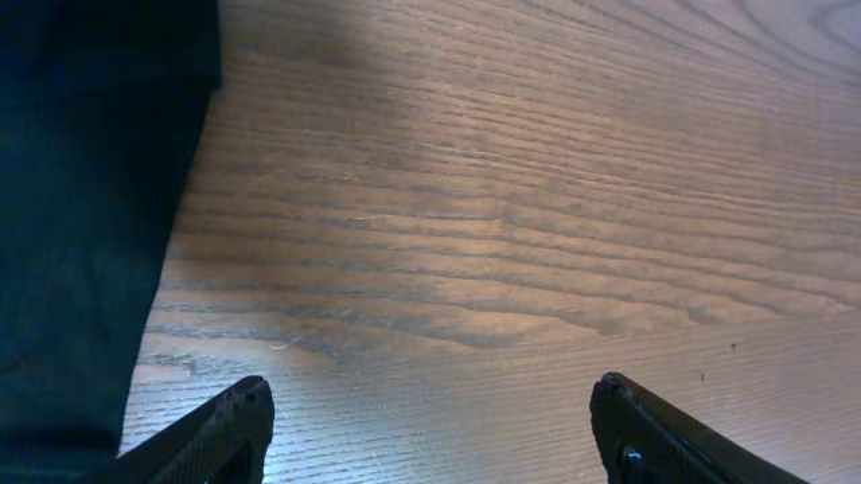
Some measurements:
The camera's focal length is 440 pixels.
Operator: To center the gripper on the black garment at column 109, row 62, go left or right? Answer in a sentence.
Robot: Compared with the jaws, the black garment at column 109, row 62 is off to the left.
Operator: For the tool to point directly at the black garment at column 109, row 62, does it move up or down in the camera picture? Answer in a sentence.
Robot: In image space, the end effector points at the black garment at column 109, row 62 after moving up.
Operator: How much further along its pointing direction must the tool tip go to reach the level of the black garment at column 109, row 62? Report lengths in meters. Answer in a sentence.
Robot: The forward distance from the fingertips along the approach axis to the black garment at column 109, row 62 is 0.112 m.
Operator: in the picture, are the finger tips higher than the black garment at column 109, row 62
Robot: No.
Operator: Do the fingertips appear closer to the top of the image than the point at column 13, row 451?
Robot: Yes.
